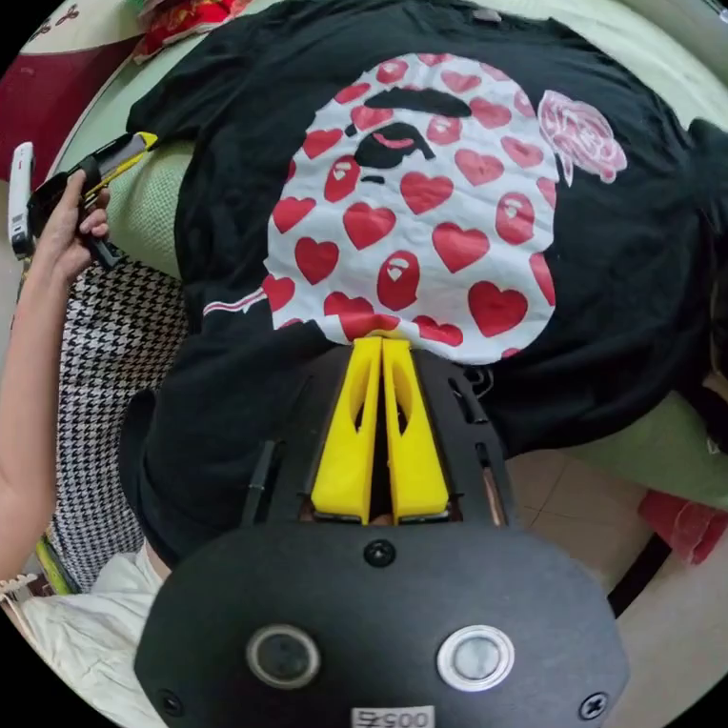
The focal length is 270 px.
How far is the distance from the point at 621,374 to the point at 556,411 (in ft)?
0.19

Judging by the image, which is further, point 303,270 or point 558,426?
point 303,270

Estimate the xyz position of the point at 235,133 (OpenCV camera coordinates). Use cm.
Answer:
(-12.8, -21.3, 17.8)

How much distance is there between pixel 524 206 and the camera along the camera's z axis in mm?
138

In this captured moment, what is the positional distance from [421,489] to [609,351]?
159 mm

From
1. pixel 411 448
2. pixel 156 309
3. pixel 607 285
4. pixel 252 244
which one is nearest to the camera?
pixel 411 448

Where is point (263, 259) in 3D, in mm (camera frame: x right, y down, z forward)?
(-80, -81, 193)

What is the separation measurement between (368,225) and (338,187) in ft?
0.14

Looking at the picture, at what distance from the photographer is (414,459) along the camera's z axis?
0.232ft

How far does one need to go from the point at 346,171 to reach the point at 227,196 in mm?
113

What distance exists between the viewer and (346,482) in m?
0.07

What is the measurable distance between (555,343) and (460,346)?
62 millimetres

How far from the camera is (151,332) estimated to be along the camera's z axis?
0.51 m

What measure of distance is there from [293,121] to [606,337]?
0.982ft

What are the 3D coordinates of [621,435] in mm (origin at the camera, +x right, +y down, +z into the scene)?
(212, 64, 151)

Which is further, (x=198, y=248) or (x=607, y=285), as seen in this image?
(x=198, y=248)

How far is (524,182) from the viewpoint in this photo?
5.43 inches

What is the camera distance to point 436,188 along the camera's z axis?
5.95 inches

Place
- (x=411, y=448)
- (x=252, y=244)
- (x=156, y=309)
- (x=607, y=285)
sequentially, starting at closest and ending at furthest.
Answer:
(x=411, y=448), (x=607, y=285), (x=252, y=244), (x=156, y=309)

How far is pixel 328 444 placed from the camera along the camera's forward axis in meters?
0.07

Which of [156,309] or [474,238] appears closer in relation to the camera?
[474,238]

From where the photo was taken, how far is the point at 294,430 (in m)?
0.08

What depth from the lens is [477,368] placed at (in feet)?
0.51
